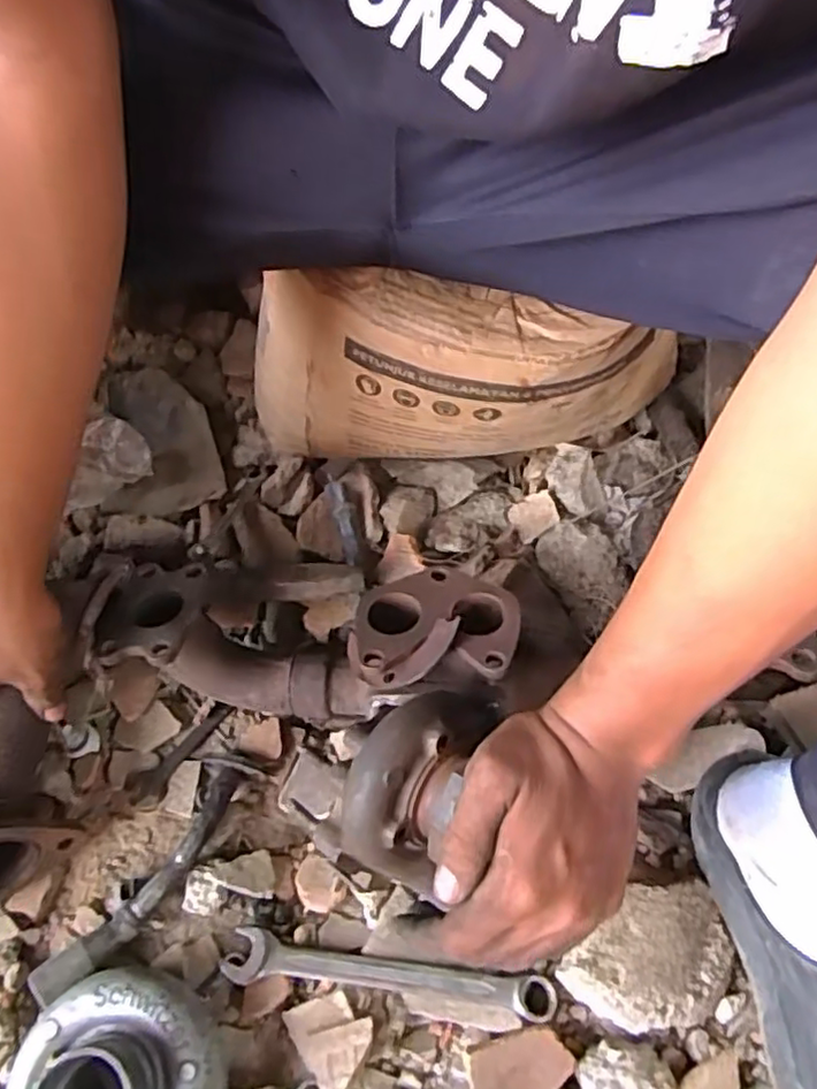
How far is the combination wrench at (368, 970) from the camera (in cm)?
46.0
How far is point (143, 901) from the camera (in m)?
0.481
